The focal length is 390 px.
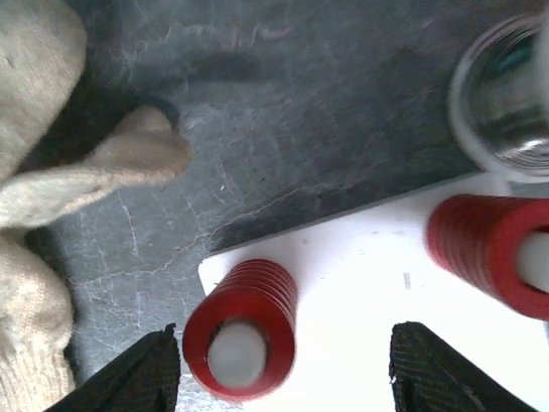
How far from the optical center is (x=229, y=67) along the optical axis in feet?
0.523

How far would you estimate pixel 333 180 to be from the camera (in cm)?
16.0

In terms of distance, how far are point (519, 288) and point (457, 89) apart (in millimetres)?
89

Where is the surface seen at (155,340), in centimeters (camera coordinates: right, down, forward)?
(-2.5, 2.9, 8.2)

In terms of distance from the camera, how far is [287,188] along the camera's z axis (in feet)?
0.530

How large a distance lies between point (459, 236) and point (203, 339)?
7.5 cm

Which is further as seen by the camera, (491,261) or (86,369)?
(86,369)

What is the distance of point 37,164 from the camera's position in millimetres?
165

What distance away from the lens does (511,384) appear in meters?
0.147

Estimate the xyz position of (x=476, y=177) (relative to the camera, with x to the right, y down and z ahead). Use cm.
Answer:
(7.4, -1.0, 14.3)

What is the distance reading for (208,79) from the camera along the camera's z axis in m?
0.160

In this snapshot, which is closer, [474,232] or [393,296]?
[474,232]

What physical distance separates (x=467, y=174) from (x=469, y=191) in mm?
16

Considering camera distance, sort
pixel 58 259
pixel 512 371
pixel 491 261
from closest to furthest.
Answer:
1. pixel 491 261
2. pixel 512 371
3. pixel 58 259

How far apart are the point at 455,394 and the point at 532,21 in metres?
0.154

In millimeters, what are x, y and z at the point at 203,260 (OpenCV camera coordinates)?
(-28, 21, 153)

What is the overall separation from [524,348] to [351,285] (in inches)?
2.72

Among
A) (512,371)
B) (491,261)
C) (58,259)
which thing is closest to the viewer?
(491,261)

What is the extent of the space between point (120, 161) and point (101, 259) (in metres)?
0.078

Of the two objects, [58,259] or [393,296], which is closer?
[393,296]

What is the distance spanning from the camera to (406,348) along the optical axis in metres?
0.082

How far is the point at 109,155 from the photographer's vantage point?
108mm

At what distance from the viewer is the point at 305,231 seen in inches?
5.80
